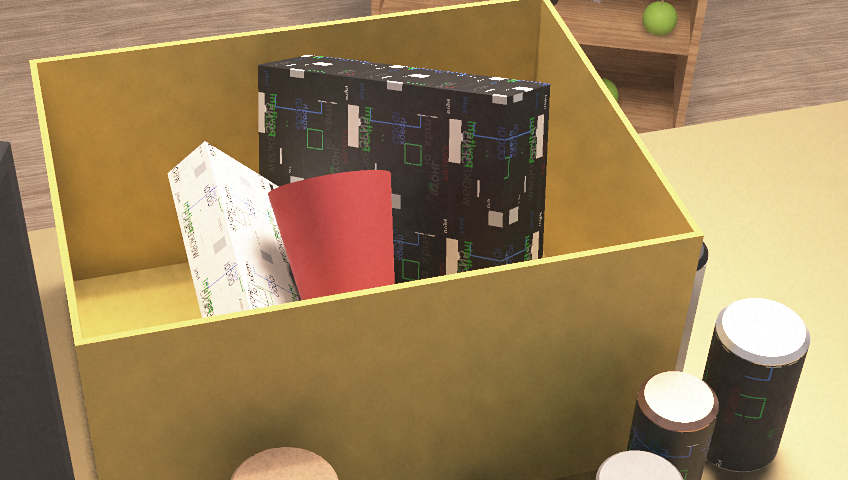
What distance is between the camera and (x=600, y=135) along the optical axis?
1073mm

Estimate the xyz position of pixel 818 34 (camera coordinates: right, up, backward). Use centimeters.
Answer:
(83.7, 43.6, -308.1)

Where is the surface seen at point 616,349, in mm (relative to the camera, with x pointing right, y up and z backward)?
(131, -74, -987)

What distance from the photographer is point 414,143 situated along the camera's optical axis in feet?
3.279

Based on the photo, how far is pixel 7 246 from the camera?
65.3 centimetres

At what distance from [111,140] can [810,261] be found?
1.962 ft

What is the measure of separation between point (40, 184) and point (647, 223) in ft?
5.959

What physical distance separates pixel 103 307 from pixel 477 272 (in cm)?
40.2

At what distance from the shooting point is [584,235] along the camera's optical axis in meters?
1.141

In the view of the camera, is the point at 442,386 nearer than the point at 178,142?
Yes

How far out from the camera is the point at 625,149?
1.030m

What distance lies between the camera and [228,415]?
3.015 feet

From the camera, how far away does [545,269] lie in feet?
3.003

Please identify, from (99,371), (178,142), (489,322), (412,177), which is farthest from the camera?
(178,142)

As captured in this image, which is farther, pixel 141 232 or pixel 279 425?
pixel 141 232

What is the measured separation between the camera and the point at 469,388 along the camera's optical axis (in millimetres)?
969

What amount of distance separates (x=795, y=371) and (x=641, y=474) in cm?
16.1
